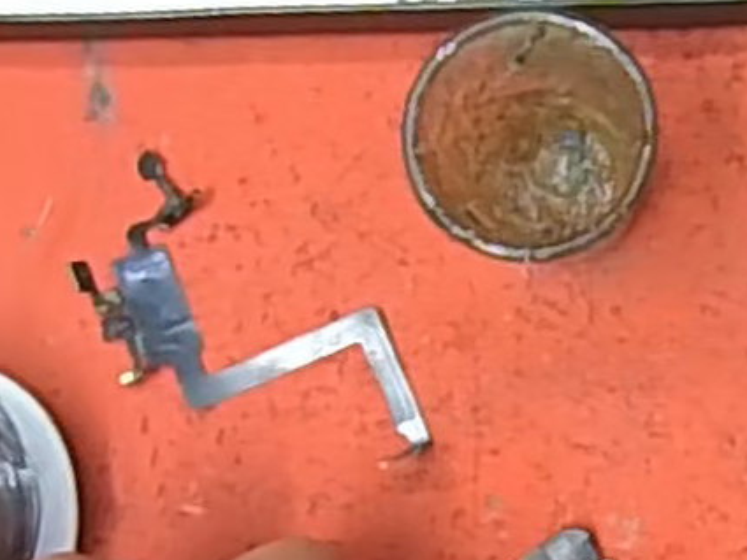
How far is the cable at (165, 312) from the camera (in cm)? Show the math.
Endpoints: (125, 233), (427, 448)
Real span: about 6.7 cm
Span in pixels = sqrt((427 - 125)^2 + (448 - 233)^2) = 371 px
Focal length: about 1310 px
Distance from the camera = focal length * real span / span in pixels = 1310 * 6.7 / 371 = 23.7 cm
